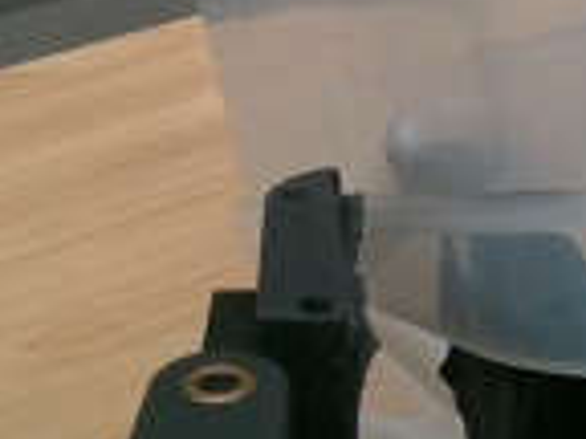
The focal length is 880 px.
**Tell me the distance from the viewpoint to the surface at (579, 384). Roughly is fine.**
In this image, the depth of the surface at (579, 384) is roughly 0.08 metres.

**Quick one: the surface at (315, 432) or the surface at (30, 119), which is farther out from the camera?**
Between the surface at (315, 432) and the surface at (30, 119), the one that lies farther from the camera is the surface at (30, 119).

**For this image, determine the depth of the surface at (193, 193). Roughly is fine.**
The surface at (193, 193) sits 0.38 metres from the camera.

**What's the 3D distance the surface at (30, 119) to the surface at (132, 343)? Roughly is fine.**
distance from the surface at (30, 119) to the surface at (132, 343) is roughly 0.15 metres

